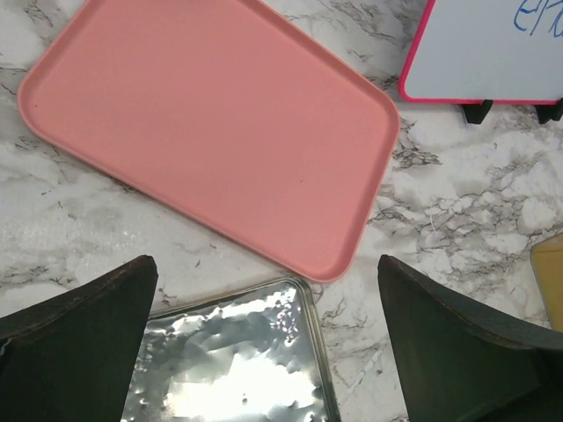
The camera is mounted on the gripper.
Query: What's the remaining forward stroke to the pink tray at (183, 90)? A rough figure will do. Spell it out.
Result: two hundred nineteen millimetres
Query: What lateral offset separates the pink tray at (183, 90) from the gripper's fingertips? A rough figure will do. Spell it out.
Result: left by eighty millimetres
